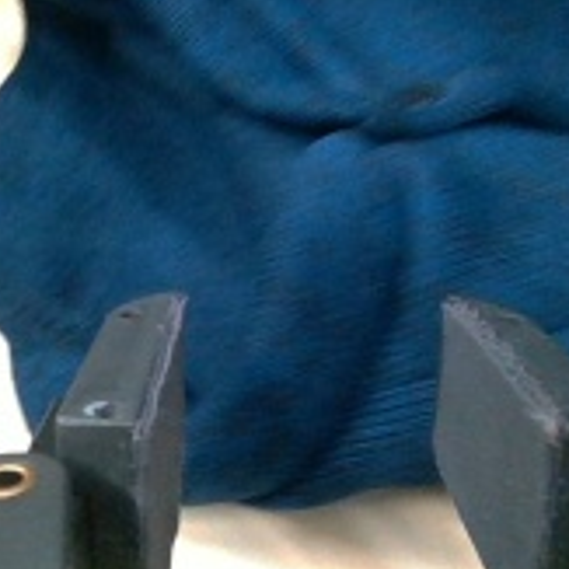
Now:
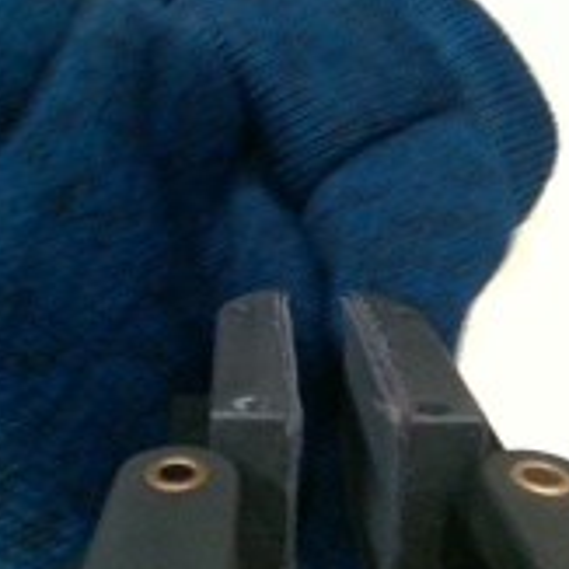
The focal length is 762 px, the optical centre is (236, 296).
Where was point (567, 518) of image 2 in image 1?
on the gripper
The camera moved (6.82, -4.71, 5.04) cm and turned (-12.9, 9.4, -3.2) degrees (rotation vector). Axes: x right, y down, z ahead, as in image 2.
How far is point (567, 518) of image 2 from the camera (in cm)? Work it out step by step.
Match in image 1: it moves with the camera, so can't triangulate
Estimated depth: about 6.4 cm
